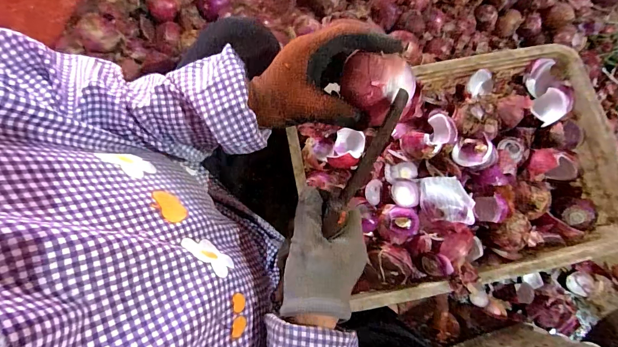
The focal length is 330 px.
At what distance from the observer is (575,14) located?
2.726 feet

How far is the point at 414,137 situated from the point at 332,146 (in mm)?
140

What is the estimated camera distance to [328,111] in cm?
29.7

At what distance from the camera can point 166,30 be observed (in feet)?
2.375

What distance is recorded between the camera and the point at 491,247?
549 millimetres

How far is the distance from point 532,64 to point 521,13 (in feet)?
1.302

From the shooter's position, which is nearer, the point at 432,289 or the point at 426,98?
the point at 432,289

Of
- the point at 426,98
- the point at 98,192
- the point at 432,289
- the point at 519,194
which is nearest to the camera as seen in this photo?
the point at 98,192

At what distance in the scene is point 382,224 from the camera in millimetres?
504

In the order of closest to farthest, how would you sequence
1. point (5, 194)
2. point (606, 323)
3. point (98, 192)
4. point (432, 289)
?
1. point (5, 194)
2. point (98, 192)
3. point (432, 289)
4. point (606, 323)

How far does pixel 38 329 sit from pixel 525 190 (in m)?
0.615

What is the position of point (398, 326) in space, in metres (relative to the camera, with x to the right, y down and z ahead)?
(0.161, 0.273, 0.596)

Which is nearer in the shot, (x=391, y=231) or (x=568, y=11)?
(x=391, y=231)

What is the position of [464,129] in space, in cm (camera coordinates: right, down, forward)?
(25.6, -7.3, 54.6)

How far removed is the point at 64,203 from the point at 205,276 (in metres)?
0.108

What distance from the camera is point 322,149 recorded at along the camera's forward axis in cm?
57.8

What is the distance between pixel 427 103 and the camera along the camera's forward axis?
1.964 ft

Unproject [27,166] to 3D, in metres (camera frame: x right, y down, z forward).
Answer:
(-0.181, -0.004, 0.216)

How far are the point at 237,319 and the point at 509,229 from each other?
44.5 centimetres

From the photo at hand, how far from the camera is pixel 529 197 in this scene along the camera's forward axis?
53.6cm

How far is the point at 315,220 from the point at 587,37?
1.053 meters

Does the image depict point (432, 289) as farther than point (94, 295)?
Yes

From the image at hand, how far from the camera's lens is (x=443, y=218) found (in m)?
0.486
